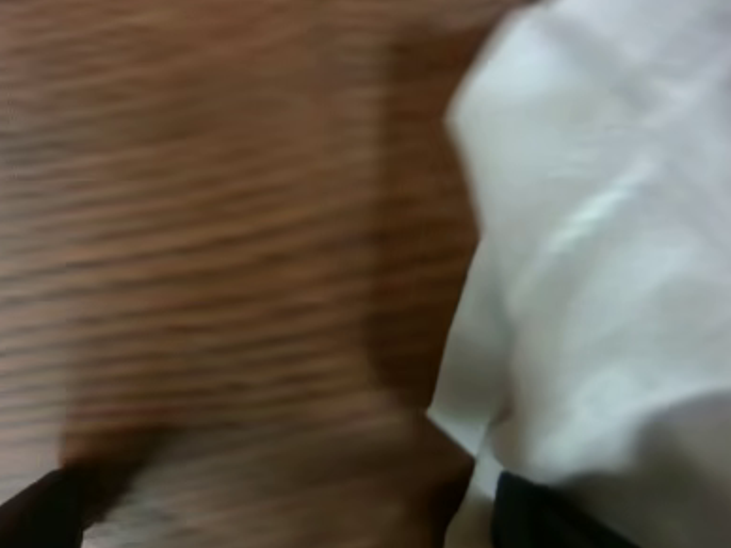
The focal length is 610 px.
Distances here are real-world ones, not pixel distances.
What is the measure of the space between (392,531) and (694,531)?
1.94 inches

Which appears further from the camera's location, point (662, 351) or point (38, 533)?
point (662, 351)

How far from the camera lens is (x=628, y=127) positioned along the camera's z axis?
0.091 metres

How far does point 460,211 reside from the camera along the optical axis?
0.091m

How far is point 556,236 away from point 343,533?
0.060 meters

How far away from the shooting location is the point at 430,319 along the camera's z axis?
0.313 ft

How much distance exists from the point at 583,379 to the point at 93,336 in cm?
7.4

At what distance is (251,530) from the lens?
0.331ft

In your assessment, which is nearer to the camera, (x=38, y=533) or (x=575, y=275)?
(x=38, y=533)

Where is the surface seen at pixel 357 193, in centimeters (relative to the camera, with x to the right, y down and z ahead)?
(-0.1, -1.1, 8.7)

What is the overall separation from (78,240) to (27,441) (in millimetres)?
34

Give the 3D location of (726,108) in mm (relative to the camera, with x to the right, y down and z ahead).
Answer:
(52, -24, 93)

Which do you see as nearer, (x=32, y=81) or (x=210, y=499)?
(x=32, y=81)

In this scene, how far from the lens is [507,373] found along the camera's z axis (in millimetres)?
98

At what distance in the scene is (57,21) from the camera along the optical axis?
74 mm

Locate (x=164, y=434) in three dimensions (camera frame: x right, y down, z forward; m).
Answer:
(-0.031, 0.025, 0.093)

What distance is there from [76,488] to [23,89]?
0.191 feet

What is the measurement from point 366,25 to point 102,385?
0.064 m

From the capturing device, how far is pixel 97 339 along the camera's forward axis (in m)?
0.086

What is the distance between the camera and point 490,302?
9.5 centimetres

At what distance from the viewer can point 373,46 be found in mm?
82
